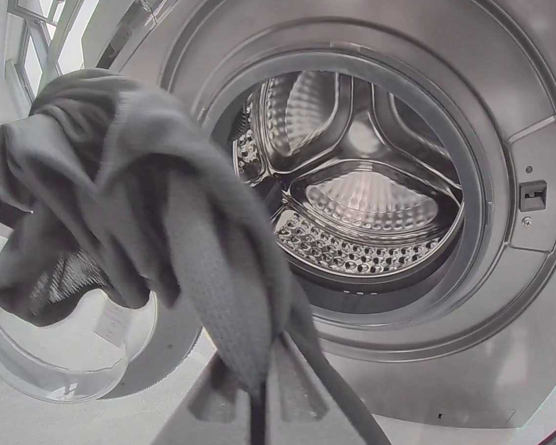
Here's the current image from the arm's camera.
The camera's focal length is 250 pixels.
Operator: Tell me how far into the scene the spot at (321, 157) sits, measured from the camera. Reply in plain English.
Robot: The spot at (321, 157) sits 525 mm from the camera.
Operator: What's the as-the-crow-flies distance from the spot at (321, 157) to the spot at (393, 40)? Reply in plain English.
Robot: The straight-line distance between the spot at (321, 157) and the spot at (393, 40) is 387 mm.
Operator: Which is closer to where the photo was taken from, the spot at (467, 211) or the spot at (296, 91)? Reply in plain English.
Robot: Comparing the spot at (467, 211) and the spot at (296, 91), the smaller distance from the camera belongs to the spot at (467, 211).
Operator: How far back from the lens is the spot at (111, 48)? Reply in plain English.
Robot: The z-distance from the camera to the spot at (111, 48) is 241 mm.
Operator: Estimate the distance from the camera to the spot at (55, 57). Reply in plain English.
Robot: Measured from the camera, the spot at (55, 57) is 1590 mm away.
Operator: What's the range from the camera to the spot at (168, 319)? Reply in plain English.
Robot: In this image, the depth of the spot at (168, 319) is roughly 365 mm.
